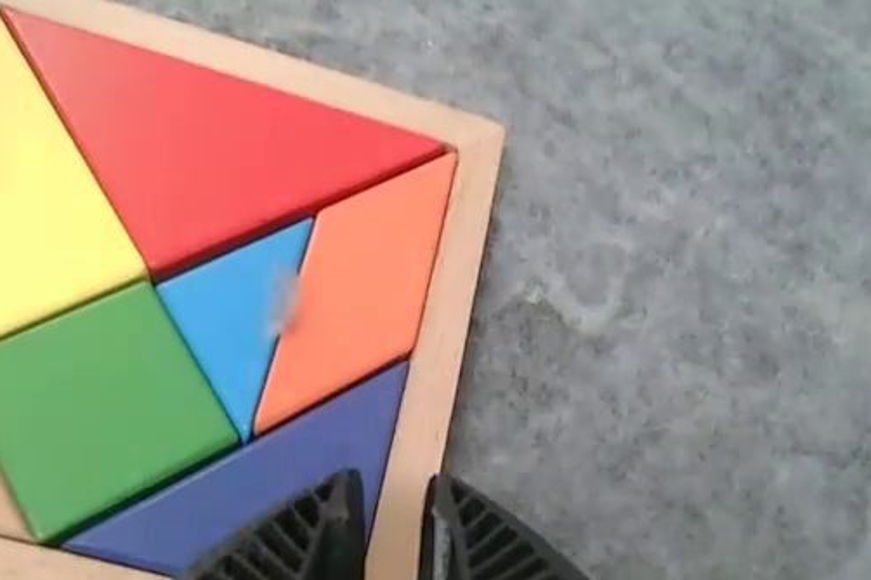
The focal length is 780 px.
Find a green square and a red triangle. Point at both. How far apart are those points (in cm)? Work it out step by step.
Green square: pixel (96, 405), depth: about 13.5 cm
Red triangle: pixel (207, 157), depth: about 15.6 cm
Difference in the image plane: about 5.0 cm
Depth difference = 15.6 - 13.5 = 2.1 cm
Straight-line distance = sqrt(difference in the image plane^2 + depth difference^2) = sqrt(5.0^2 + 2.1^2) = 5.4 cm
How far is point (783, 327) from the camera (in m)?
0.181
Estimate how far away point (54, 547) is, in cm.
12.7
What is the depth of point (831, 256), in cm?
19.2
